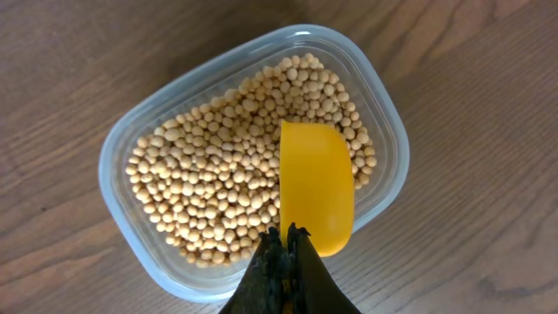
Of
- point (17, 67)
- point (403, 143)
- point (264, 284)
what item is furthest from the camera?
point (17, 67)

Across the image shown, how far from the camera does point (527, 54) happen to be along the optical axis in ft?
0.777

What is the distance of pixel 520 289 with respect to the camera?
239 millimetres

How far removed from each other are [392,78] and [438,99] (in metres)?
0.042

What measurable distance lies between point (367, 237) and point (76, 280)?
23.1cm

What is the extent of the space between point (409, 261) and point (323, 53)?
182mm

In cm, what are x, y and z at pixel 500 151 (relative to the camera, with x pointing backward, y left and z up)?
(-23.6, -18.9, 0.3)

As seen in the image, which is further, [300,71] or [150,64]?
[150,64]

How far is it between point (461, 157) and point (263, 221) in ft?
0.580

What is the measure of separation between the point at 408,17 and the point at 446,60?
1.88 inches

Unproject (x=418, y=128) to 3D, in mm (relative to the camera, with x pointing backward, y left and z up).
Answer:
(-232, -117, 22)

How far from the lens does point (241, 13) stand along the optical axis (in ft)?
0.732

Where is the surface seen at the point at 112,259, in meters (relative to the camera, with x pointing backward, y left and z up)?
(-0.218, 0.127, -0.081)

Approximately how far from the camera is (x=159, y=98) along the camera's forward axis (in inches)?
5.88

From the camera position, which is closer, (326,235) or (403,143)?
(326,235)

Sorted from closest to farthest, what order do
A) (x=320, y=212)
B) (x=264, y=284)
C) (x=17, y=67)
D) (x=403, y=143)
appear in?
(x=264, y=284)
(x=320, y=212)
(x=403, y=143)
(x=17, y=67)

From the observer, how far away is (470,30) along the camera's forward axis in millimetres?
234

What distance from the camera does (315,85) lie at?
17.3 cm

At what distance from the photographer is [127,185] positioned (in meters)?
0.155

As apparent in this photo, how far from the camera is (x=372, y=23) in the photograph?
22.9cm

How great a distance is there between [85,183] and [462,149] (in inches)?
11.98

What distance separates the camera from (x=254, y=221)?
0.174m

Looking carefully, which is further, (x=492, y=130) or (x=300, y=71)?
(x=492, y=130)
